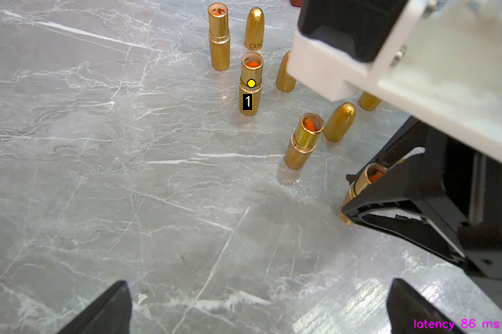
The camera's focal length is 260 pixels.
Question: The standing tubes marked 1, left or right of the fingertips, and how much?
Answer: left by 0.8 centimetres

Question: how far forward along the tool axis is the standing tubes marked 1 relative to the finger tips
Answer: 14.1 centimetres

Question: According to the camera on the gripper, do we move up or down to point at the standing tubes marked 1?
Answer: up

